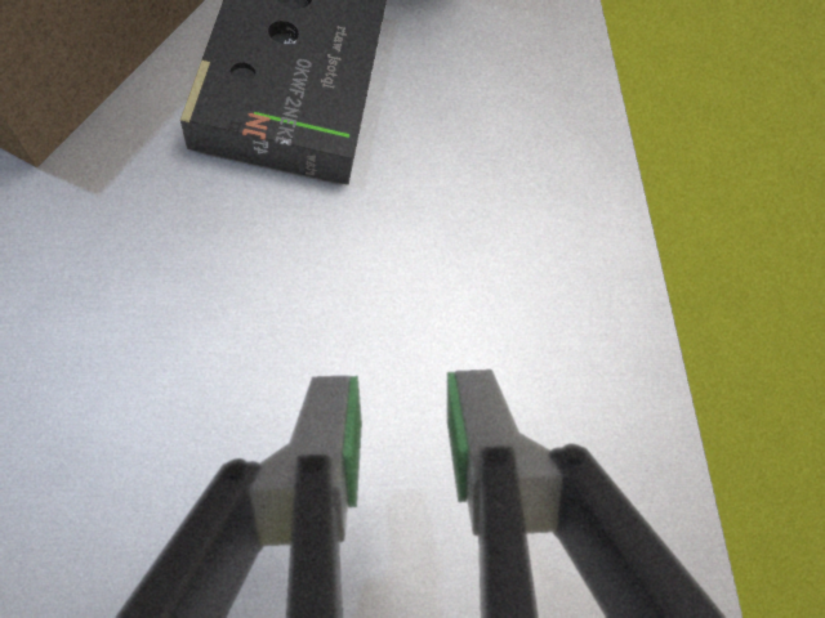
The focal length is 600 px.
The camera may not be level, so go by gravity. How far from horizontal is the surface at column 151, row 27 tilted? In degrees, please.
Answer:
90 degrees
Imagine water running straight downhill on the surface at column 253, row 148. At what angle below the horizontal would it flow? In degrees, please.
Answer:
90 degrees
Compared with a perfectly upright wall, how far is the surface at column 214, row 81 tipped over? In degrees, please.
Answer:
90 degrees
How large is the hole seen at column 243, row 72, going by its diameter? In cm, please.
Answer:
1 cm
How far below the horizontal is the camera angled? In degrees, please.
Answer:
65 degrees
